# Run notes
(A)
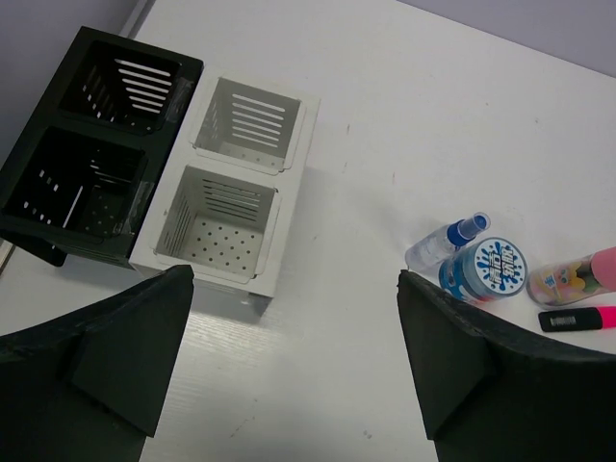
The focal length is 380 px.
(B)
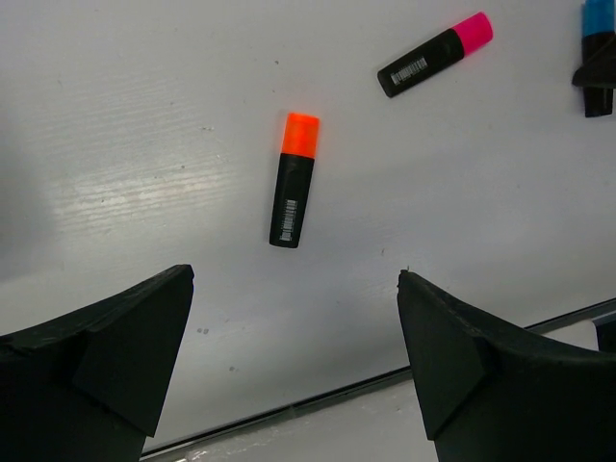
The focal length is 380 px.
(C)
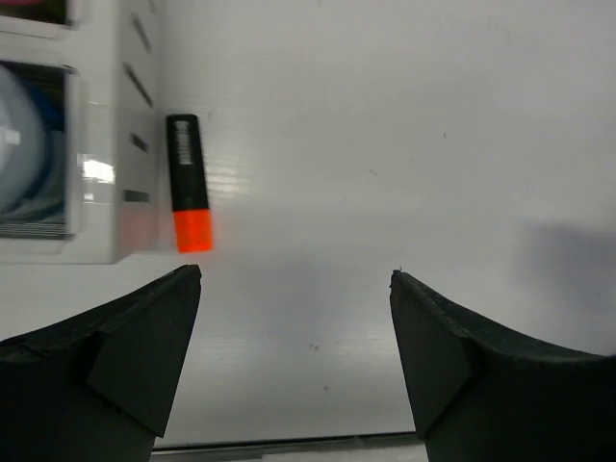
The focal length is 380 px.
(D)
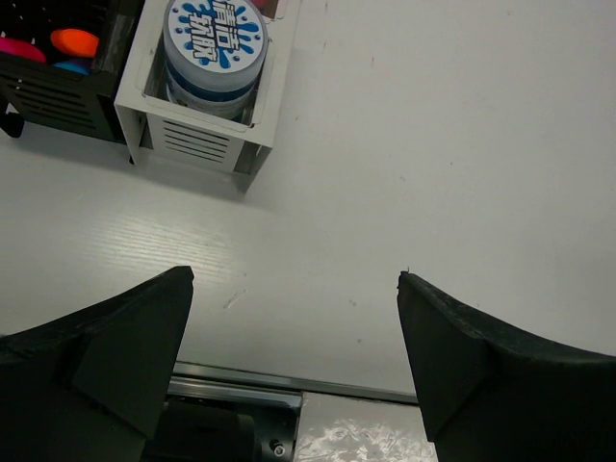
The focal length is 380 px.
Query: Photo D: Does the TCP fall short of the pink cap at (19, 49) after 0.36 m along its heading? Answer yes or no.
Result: No.
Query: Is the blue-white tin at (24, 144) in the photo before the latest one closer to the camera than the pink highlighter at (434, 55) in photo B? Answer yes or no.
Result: Yes.
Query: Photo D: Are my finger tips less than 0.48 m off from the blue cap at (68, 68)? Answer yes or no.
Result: Yes.
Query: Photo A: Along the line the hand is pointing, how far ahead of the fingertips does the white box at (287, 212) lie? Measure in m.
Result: Roughly 0.123 m.
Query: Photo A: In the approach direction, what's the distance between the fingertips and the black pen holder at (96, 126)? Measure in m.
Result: Roughly 0.170 m.
